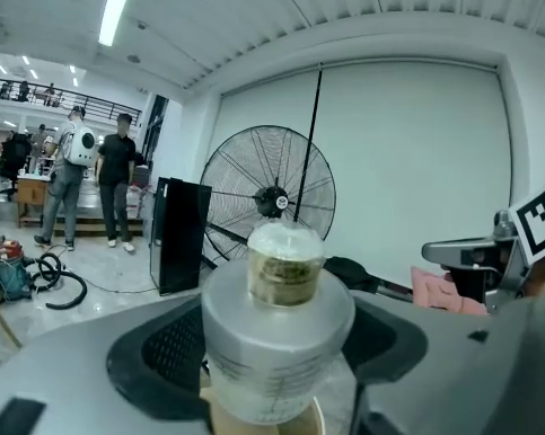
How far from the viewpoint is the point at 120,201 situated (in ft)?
6.401

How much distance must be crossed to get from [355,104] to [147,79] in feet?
12.909

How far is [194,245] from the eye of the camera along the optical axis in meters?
1.588

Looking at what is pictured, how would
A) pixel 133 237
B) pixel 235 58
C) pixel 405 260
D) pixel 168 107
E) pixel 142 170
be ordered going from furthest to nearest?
1. pixel 168 107
2. pixel 142 170
3. pixel 133 237
4. pixel 235 58
5. pixel 405 260

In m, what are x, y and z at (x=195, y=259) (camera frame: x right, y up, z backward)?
(-0.787, -0.443, -1.642)

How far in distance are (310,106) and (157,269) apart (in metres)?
2.347

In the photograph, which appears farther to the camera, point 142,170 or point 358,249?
point 142,170

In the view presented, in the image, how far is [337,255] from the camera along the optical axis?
1.493 metres

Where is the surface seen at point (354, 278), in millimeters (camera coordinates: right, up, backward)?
(627, -476, -1193)

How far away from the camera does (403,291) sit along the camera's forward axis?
1282 millimetres

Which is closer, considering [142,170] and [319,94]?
[319,94]

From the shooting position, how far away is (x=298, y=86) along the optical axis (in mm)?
1735

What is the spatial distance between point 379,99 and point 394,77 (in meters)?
0.313

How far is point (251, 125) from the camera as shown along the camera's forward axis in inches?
86.38

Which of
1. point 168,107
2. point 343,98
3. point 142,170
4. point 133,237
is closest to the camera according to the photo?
point 343,98

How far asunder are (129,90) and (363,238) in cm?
732.6

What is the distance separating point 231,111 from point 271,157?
7.387 ft

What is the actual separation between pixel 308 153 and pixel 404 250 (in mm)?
1103

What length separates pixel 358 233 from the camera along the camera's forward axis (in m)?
1.390

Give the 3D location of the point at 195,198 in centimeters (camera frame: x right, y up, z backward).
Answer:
(-71.0, 16.7, -147.9)

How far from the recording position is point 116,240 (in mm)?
2101

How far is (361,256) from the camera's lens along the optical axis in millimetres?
1365

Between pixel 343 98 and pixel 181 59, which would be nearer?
pixel 343 98
